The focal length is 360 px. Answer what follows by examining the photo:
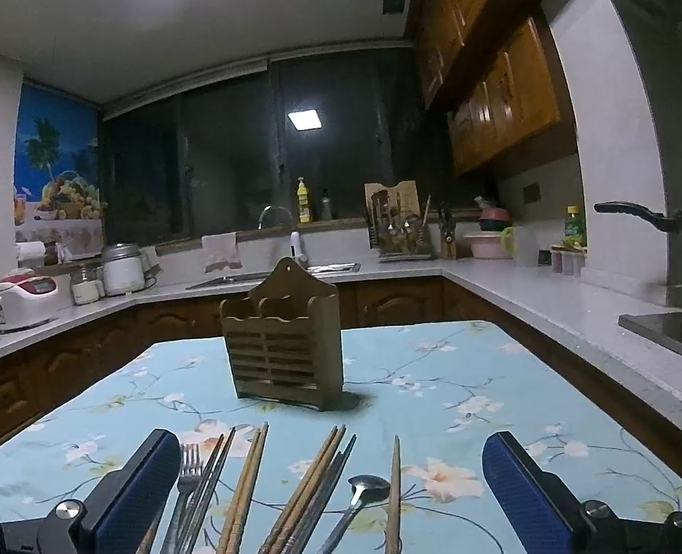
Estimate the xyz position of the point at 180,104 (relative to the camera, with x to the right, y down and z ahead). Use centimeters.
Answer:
(-110.2, -126.0, 218.8)

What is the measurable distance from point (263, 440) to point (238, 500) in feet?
0.337

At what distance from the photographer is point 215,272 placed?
208.8 centimetres

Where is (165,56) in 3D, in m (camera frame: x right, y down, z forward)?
(-1.085, -1.469, 1.814)

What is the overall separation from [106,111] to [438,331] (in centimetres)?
286.2

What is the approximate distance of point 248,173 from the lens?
2.212 m

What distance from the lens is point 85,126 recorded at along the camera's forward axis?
198.4 cm

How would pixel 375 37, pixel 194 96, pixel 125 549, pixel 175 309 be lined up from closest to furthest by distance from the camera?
pixel 125 549, pixel 175 309, pixel 375 37, pixel 194 96

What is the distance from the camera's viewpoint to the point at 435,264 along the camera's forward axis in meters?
1.639

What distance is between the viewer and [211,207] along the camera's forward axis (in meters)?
2.241

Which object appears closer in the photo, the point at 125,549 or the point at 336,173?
the point at 125,549

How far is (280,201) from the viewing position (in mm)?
2185

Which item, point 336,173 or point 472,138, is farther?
point 336,173

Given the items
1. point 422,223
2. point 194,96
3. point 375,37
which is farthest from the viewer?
point 194,96

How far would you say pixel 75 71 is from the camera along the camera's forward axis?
1562 millimetres

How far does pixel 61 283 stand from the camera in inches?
63.12

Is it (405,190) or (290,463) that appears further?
(405,190)

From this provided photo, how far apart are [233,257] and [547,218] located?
5.574 ft

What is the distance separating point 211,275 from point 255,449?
1895 millimetres

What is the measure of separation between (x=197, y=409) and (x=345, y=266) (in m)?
1.502

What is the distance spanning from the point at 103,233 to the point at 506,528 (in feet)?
9.252

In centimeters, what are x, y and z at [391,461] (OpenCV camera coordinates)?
(4.7, 16.7, 29.7)

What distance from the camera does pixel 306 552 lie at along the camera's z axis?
193 millimetres
